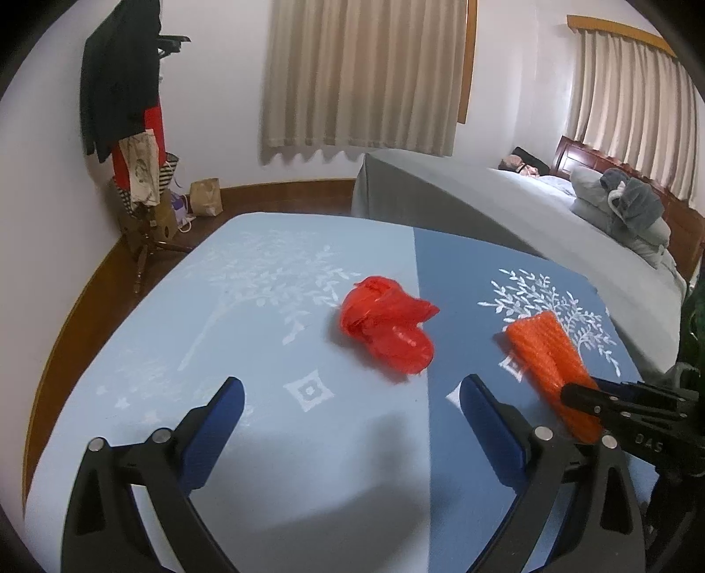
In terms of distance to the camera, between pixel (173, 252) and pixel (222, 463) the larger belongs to pixel (173, 252).
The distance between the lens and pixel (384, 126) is 65.5 in.
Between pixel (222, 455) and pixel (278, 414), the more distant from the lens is pixel (278, 414).
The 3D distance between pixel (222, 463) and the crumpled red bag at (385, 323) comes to 5.2 in.
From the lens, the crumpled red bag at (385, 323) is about 6.6 in away.
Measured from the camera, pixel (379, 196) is 53.5 in away.
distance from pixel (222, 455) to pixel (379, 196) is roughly 55.4 in
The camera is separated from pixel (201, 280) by 9.6 in.
